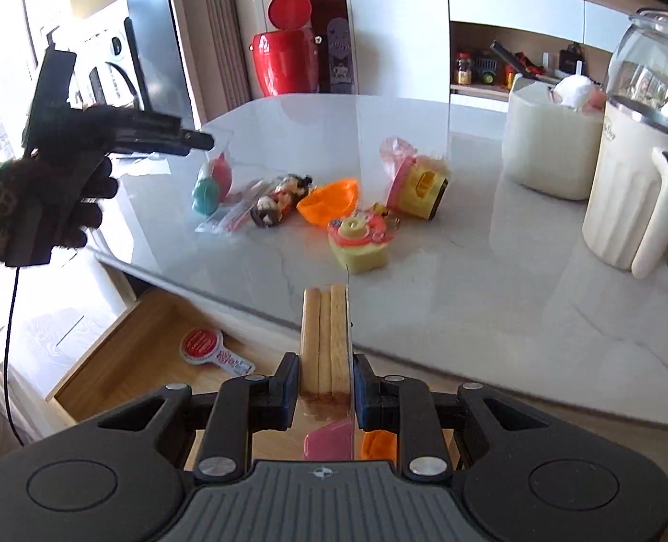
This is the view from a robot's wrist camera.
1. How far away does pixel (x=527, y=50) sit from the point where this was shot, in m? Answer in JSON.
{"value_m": 1.284}
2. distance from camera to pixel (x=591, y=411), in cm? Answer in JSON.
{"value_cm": 18.2}
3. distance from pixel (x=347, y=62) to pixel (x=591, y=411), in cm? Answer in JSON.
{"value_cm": 198.7}
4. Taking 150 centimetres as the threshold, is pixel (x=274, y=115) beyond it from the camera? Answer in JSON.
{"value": false}
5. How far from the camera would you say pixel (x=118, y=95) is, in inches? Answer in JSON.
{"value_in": 65.8}
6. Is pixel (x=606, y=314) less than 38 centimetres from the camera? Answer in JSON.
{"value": true}
